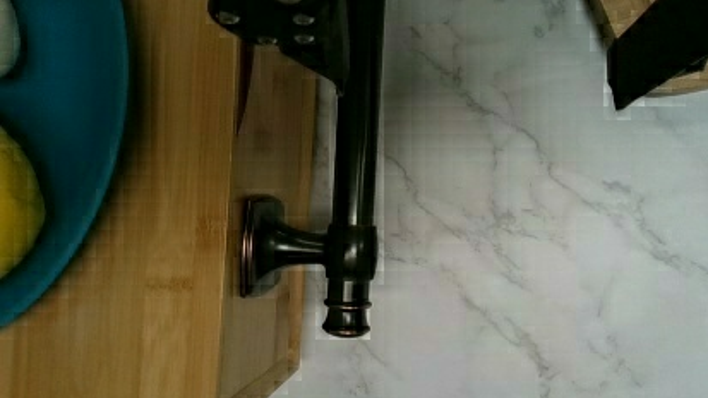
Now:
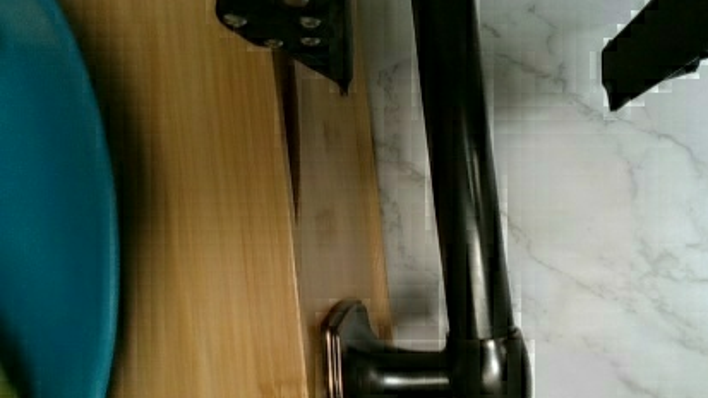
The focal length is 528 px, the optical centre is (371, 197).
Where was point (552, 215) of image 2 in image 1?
[436, 174]
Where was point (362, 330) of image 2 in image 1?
[273, 211]
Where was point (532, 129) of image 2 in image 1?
[432, 110]
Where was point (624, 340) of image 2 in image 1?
[469, 270]
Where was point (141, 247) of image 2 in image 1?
[138, 124]
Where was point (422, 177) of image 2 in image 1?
hidden
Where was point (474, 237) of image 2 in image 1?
[356, 161]
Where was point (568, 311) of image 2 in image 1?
[434, 244]
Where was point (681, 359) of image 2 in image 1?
[505, 289]
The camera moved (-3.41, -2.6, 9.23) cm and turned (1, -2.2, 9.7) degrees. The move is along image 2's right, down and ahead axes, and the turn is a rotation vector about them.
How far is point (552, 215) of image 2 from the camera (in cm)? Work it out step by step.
Match in image 1: (436, 174)
Lens distortion: small
With the camera's turn undone = (436, 174) rotated by (-1, 2.2, -9.7) degrees = (452, 171)
Disparity in x = 452 - 552 = -100 px
Pixels from centre = 452 - 371 = 81 px
Depth = (focal length × move right - pixels from centre × move ahead) / disparity = (528 × (-3.41) - 81 × 9.23) / (-100) = (-1800.48 - 747.63) / (-100) = -2548.11 / (-100) = 25.5 cm
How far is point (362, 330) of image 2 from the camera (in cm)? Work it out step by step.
Match in image 1: (273, 211)
Lens distortion: small
With the camera's turn undone = (273, 211) rotated by (-1, 2.2, -9.7) degrees = (298, 235)
Disparity in y = 235 - 330 = -95 px
Pixels from centre = 235 - 197 = 38 px
Depth = (focal length × move down - pixels from centre × move ahead) / disparity = (528 × (-2.6) - 38 × 9.23) / (-95) = (-1372.8 - 350.74) / (-95) = -1723.54 / (-95) = 18.1 cm
